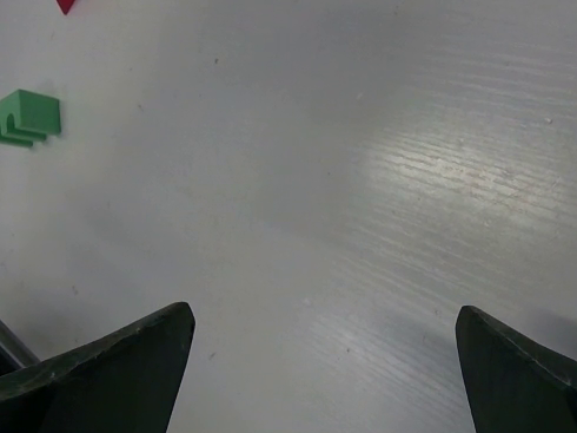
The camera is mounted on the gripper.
1. So is the green block left of the fingers, or right of them?
Left!
2. How far does the hand have to reach forward to get level with the green block?
23.0 centimetres or so.
